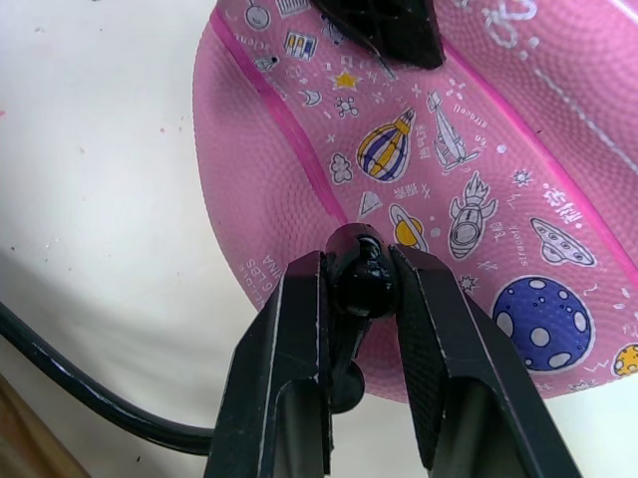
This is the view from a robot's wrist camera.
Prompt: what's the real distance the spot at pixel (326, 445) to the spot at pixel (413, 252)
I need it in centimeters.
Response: 5 cm

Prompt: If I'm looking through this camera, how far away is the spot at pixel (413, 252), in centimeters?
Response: 10 cm

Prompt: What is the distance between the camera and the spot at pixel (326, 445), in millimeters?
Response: 67 mm

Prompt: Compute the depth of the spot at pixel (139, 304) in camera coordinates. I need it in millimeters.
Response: 175 mm

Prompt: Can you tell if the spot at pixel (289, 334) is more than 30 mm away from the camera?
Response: yes

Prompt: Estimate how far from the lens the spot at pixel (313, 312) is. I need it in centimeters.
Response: 7 cm

